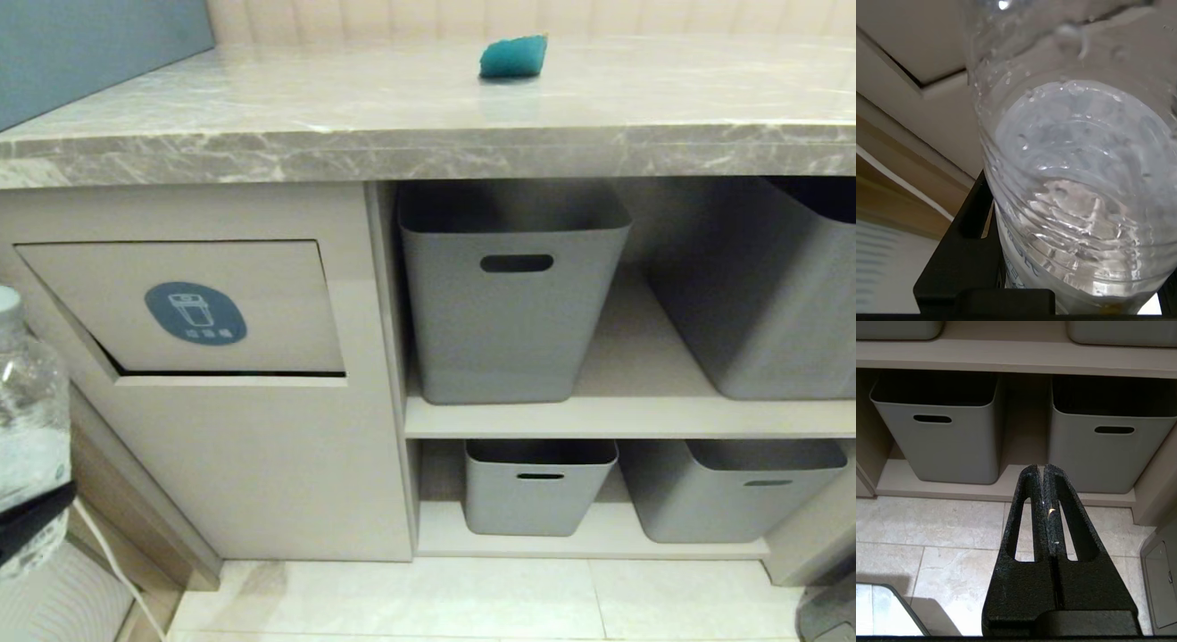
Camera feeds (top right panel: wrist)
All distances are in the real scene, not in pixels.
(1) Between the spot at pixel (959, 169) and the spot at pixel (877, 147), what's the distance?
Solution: The spot at pixel (959, 169) and the spot at pixel (877, 147) are 179 millimetres apart.
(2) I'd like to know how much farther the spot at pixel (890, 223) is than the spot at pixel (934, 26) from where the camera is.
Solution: Behind the spot at pixel (934, 26), at a greater camera distance, sits the spot at pixel (890, 223), by 138 millimetres.
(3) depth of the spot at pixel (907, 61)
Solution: Seen from the camera, the spot at pixel (907, 61) lies at a depth of 302 millimetres.
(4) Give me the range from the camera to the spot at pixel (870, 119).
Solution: The photo places the spot at pixel (870, 119) at a depth of 325 millimetres.
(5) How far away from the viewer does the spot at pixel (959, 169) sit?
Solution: Looking through the camera, the spot at pixel (959, 169) is about 499 millimetres away.
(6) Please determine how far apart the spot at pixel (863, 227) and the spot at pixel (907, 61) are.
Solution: Between the spot at pixel (863, 227) and the spot at pixel (907, 61), the distance is 214 millimetres.
